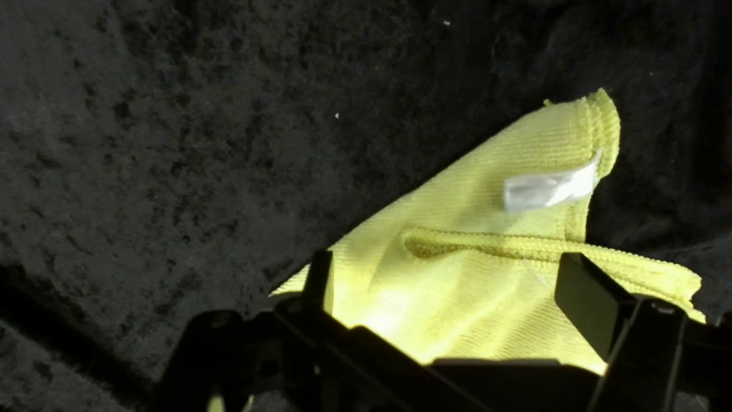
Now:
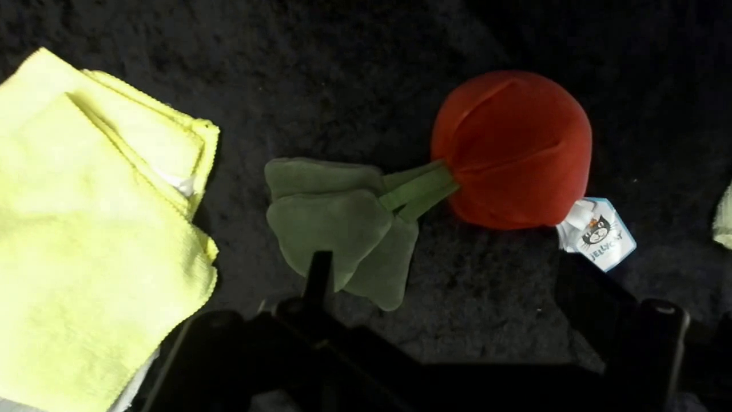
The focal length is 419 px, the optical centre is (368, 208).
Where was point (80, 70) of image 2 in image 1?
out of view
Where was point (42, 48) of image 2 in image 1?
out of view
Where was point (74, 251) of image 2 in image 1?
out of view
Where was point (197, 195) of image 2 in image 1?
out of view
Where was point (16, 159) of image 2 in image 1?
out of view
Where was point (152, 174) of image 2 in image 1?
out of view
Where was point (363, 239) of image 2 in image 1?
out of view
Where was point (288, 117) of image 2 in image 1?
out of view
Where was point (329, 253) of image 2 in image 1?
on the gripper
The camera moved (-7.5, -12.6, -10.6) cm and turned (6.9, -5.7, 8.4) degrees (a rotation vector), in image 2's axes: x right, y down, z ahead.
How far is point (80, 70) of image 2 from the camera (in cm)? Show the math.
Match in image 1: out of view, so can't triangulate
Estimated depth ≈ 27.0 cm
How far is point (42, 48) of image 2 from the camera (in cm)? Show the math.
Match in image 1: out of view, so can't triangulate
Estimated depth ≈ 26.0 cm
